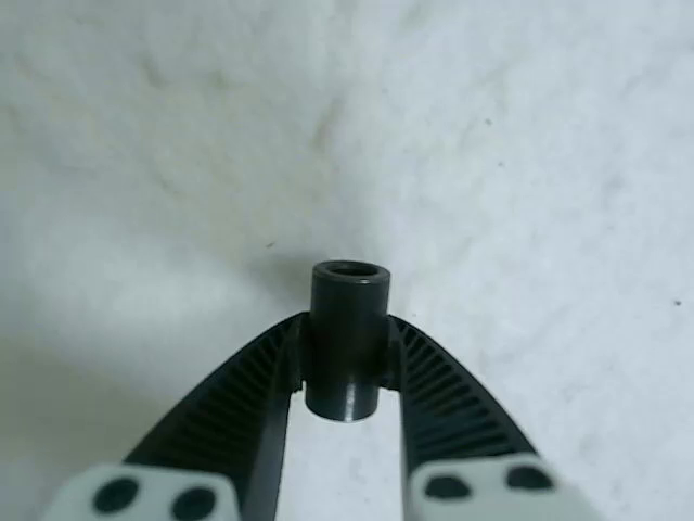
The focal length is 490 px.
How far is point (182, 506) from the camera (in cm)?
7.0
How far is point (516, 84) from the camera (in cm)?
12.5
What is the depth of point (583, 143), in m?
0.131
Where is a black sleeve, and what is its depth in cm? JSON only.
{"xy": [349, 325], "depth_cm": 11.7}
